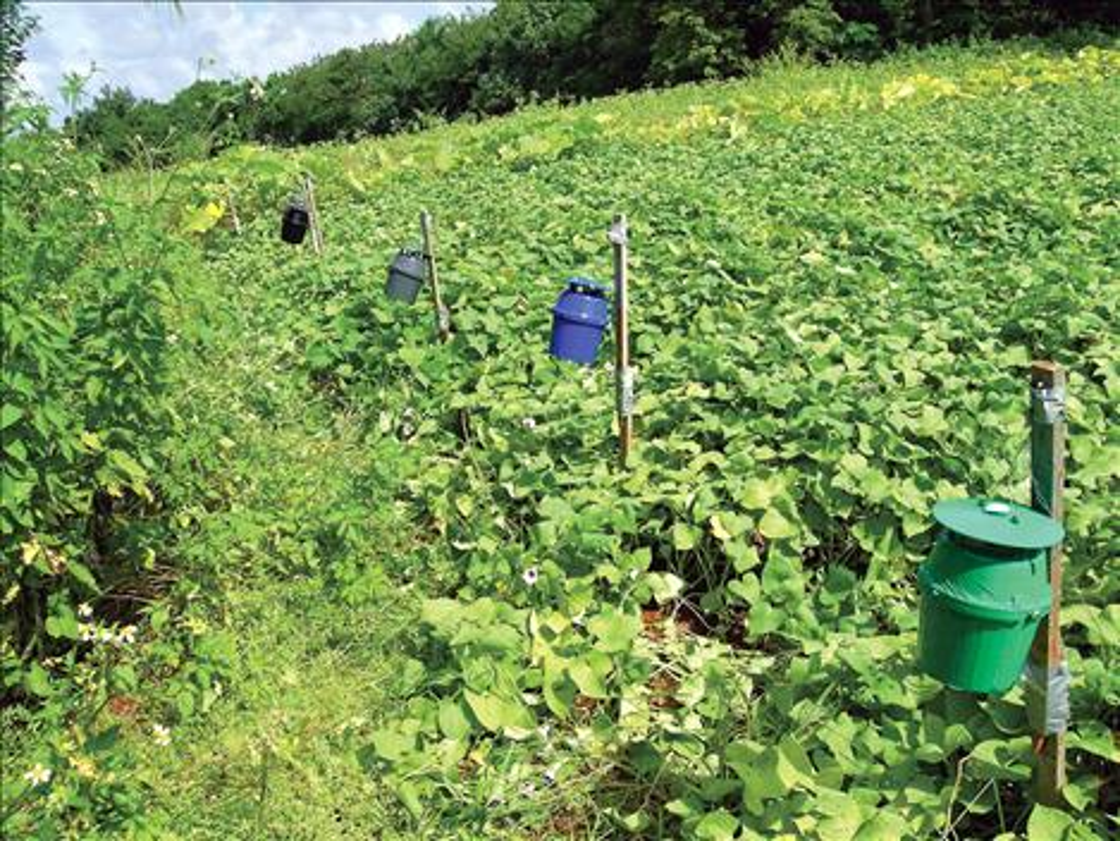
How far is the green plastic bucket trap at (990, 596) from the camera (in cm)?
185.5
